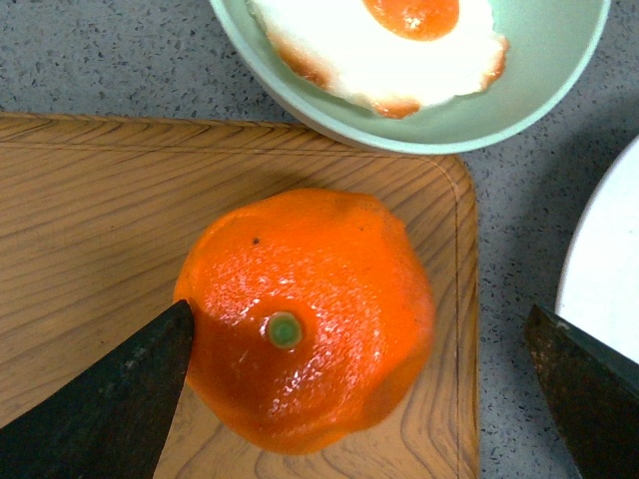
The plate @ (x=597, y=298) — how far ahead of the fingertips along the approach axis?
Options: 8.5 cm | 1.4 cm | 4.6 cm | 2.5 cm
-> 4.6 cm
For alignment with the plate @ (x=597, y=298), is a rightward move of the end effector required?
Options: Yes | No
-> Yes
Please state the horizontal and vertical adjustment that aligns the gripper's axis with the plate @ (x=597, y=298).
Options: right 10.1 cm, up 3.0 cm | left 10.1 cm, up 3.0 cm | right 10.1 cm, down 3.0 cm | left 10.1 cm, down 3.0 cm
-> right 10.1 cm, down 3.0 cm
